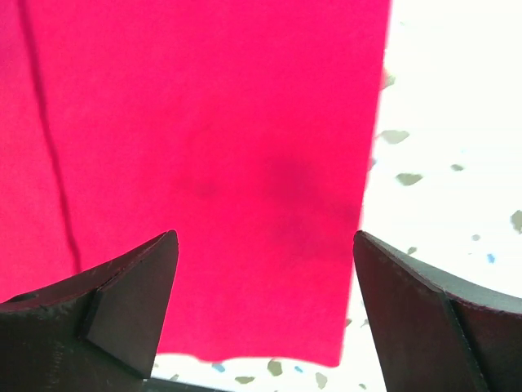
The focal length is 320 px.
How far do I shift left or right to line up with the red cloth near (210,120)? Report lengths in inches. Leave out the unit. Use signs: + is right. -1.4
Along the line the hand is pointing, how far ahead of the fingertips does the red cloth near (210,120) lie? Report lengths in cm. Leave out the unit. 9.4
